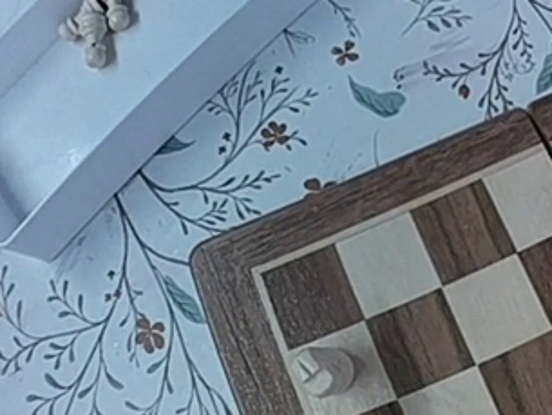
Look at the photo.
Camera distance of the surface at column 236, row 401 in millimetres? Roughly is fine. 222 millimetres
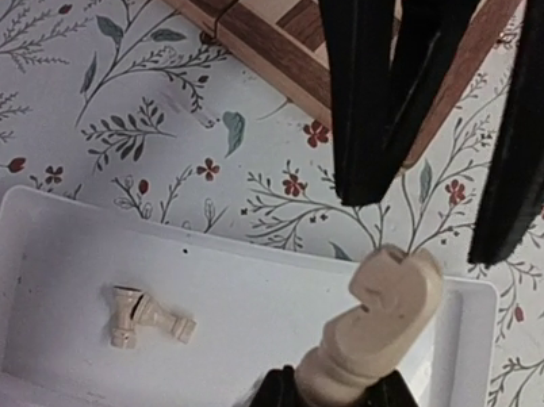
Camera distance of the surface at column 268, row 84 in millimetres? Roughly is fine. 278 millimetres
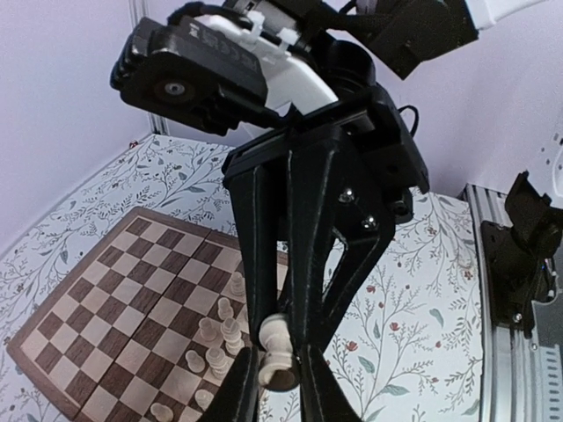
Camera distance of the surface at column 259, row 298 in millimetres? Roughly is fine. 116 millimetres
